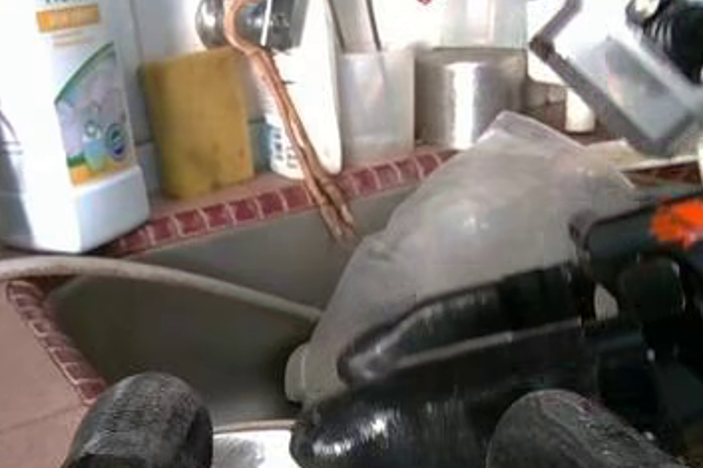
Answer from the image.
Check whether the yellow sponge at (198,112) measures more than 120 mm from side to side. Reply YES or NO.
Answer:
NO
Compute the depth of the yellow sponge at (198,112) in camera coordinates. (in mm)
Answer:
Approx. 545 mm
